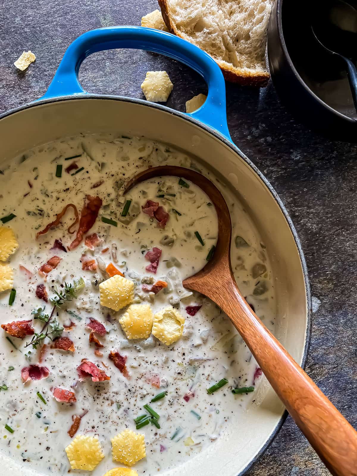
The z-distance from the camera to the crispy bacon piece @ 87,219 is 351mm.
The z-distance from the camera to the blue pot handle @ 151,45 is 327mm.
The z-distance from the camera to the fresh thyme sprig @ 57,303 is 342mm.
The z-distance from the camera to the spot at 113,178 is 353mm.
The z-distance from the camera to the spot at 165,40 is 322mm.
